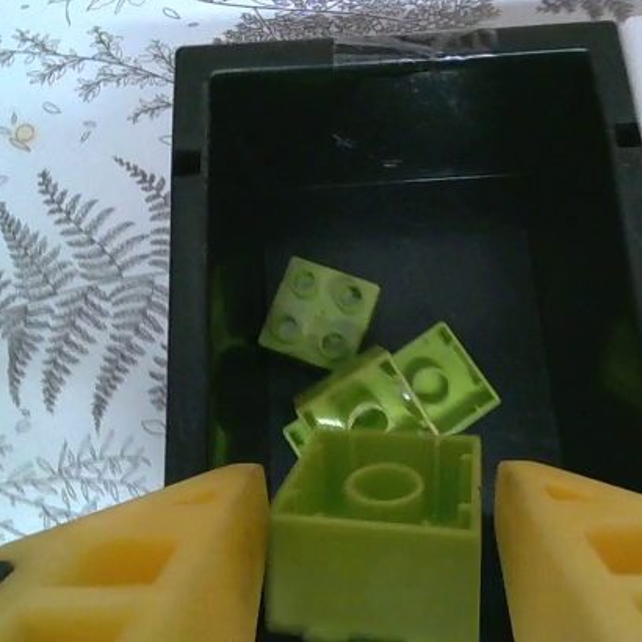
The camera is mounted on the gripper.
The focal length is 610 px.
Identify the direction, left or right, in which the black bin at pixel (461, 171) must move to be horizontally centred in the picture.
Left.
The black bin at pixel (461, 171) is the target. Which way does the lime green brick at pixel (324, 306) have to move in the image to reach it, right or left?
Right.
Is the lime green brick at pixel (324, 306) narrow enough to fit in the gripper, which opens to 2 cm?
No.
To get the lime green brick at pixel (324, 306) to the black bin at pixel (461, 171), which way does it have to go in the frame: down or up?
Up.
